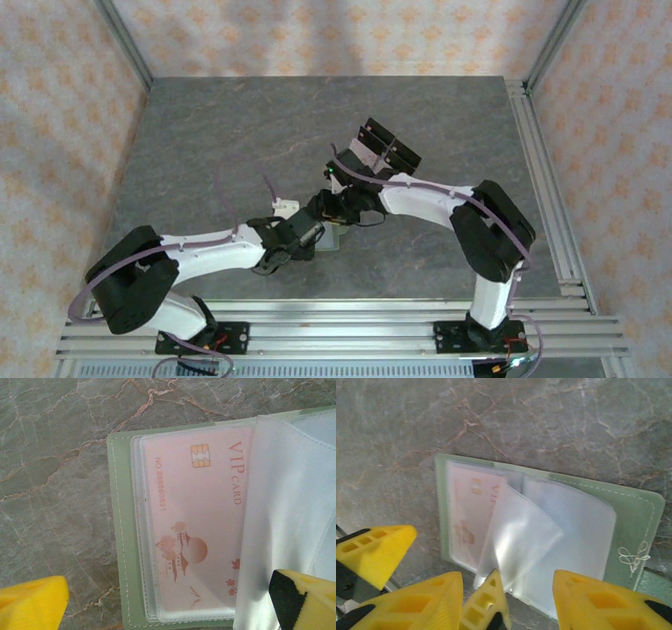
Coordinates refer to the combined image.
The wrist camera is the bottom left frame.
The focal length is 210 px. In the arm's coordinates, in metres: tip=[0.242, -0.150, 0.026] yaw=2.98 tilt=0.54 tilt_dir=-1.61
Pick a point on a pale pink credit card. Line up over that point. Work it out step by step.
Pale pink credit card: pixel (200, 514)
Spot straight below the gripper: (169, 576)
Gap right in the picture ≈ 0.015 m
Gap up in the picture ≈ 0.030 m
Picture right, in the arm's axes = (cos(yaw), sin(yaw)) = (cos(2.98), sin(2.98)) = (-0.987, 0.161)
Picture up, in the arm's axes = (-sin(yaw), cos(yaw)) = (-0.161, -0.987)
Move = gap right × picture right + gap up × picture up = 0.015 × (-0.987, 0.161) + 0.030 × (-0.161, -0.987) = (-0.020, -0.027) m
Target = tip + move = (0.242, -0.150) + (-0.020, -0.027) = (0.222, -0.177) m
Length of the move = √((-0.020)² + (-0.027)²) = 0.034 m
Lined up before the move (within 0.02 m)? 0.034 ≥ 0.02, so no
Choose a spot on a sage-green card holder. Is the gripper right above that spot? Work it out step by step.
Sage-green card holder: pixel (118, 535)
Spot straight below the gripper: (169, 576)
Gap right in the picture ≈ -0.027 m
Gap up in the picture ≈ 0.019 m
Picture right, in the arm's axes = (cos(yaw), sin(yaw)) = (cos(2.98), sin(2.98)) = (-0.987, 0.161)
Picture up, in the arm's axes = (-sin(yaw), cos(yaw)) = (-0.161, -0.987)
Move = gap right × picture right + gap up × picture up = -0.027 × (-0.987, 0.161) + 0.019 × (-0.161, -0.987) = (0.024, -0.023) m
Target = tip + move = (0.242, -0.150) + (0.024, -0.023) = (0.266, -0.173) m
Length of the move = √(0.024² + (-0.023)²) = 0.033 m
Lined up (within 0.02 m)? 0.033 ≥ 0.02, so no
